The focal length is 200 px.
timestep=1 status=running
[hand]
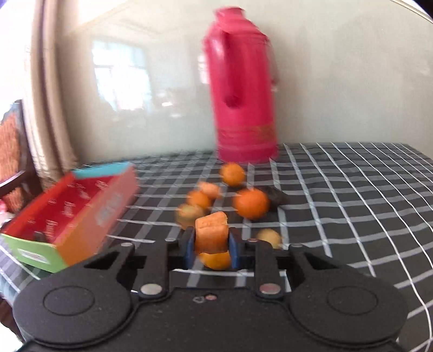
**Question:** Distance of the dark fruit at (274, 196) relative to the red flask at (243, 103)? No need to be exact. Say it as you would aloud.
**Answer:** Eight inches.

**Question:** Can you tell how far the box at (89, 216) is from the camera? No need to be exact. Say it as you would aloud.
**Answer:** Nine inches.

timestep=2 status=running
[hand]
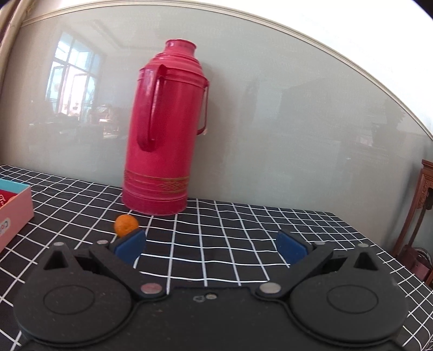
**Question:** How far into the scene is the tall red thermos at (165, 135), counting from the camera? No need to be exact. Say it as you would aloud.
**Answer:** Thirteen inches.

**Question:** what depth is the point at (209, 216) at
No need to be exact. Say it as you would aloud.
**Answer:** Seventeen inches.

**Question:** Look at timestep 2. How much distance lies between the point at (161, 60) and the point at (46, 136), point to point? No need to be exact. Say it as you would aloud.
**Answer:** Sixteen inches.

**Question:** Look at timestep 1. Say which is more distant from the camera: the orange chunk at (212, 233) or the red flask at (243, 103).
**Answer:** The red flask.

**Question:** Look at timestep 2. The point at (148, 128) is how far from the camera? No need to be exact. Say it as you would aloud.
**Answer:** Twelve inches.

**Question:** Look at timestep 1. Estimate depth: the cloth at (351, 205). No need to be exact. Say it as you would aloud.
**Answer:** Nine inches.

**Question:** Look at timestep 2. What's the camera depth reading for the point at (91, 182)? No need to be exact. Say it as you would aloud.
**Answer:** Nineteen inches.

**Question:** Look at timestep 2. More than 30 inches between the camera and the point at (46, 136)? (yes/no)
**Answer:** No.

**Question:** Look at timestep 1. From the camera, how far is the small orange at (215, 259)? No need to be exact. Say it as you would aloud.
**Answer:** Seven inches.

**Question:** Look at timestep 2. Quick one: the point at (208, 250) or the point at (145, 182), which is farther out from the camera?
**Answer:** The point at (145, 182).

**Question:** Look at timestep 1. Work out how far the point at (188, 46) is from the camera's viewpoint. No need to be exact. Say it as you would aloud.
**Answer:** Eighteen inches.

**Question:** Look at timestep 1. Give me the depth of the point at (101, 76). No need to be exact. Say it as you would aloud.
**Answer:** Twenty-one inches.

